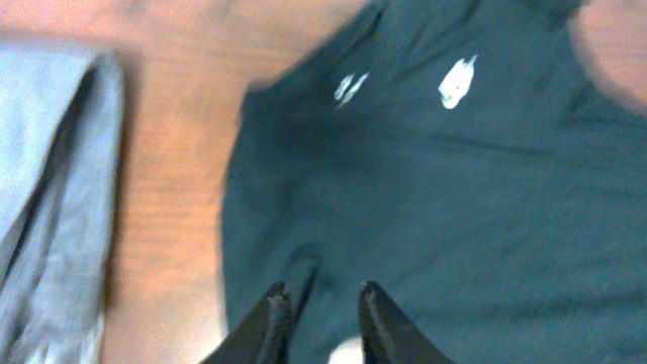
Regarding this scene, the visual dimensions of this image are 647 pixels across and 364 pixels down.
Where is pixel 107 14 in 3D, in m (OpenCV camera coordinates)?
(-0.201, -0.155, 0.299)

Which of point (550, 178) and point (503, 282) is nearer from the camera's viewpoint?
point (503, 282)

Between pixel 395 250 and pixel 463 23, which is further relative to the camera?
pixel 463 23

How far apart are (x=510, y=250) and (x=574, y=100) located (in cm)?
17.3

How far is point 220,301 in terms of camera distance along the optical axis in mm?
260

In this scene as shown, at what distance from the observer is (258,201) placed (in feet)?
0.916

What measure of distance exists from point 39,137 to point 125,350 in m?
0.164

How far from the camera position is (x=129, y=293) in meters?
0.254

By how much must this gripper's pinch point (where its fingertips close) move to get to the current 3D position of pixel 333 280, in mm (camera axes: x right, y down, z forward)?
(7, 48, 177)

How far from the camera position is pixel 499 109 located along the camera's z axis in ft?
1.051

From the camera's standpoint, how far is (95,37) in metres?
0.293

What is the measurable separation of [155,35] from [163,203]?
157mm

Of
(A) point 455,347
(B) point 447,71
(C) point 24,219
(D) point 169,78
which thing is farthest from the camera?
(B) point 447,71

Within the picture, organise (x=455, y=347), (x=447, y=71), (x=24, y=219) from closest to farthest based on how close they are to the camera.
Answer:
(x=24, y=219) → (x=455, y=347) → (x=447, y=71)

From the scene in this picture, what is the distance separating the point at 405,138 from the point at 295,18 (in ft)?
0.518

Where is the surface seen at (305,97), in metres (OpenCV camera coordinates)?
(-0.019, -0.078, 0.303)

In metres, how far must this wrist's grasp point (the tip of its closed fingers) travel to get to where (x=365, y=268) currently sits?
0.189

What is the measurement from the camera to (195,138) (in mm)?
285

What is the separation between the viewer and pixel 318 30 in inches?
12.54

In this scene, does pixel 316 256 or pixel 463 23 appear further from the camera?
pixel 463 23

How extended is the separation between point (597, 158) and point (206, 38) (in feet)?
1.296

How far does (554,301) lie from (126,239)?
1.207 ft

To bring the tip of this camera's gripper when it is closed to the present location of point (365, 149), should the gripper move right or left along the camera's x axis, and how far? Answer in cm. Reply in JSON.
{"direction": "right", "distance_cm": 3.6}

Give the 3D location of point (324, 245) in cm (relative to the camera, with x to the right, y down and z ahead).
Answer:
(-0.2, 5.3, 27.7)

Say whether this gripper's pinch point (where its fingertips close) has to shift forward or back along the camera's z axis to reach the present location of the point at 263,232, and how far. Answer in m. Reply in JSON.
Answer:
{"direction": "forward", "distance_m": 0.179}

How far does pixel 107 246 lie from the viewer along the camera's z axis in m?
0.239

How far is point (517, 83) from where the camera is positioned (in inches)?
12.93
